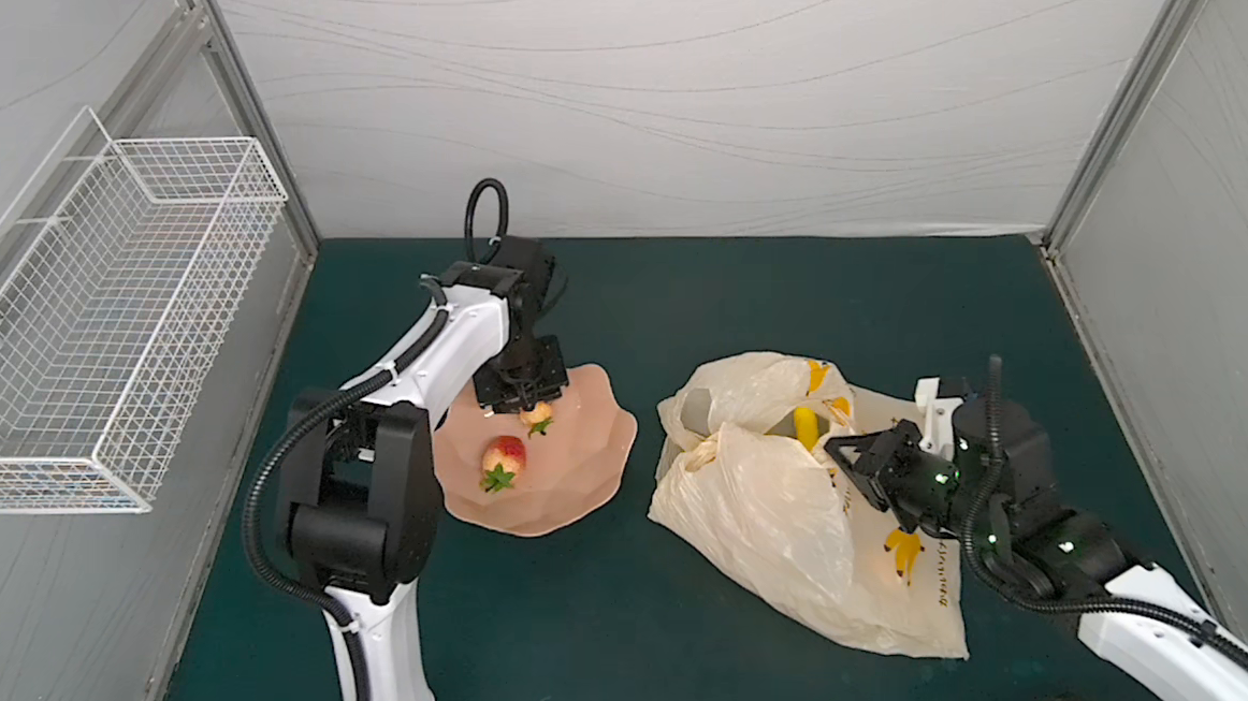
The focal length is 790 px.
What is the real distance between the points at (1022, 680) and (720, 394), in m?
0.44
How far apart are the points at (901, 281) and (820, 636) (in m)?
0.58
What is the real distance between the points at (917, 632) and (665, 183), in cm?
70.5
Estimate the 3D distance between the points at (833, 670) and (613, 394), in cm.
40.1
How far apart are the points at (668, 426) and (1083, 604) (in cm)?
52.9
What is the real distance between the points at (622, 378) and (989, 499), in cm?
50.6
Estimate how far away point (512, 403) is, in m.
0.86
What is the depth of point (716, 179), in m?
1.20
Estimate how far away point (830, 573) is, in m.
0.76
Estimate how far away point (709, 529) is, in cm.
81.8
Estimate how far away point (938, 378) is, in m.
0.77
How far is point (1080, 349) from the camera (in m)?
1.13
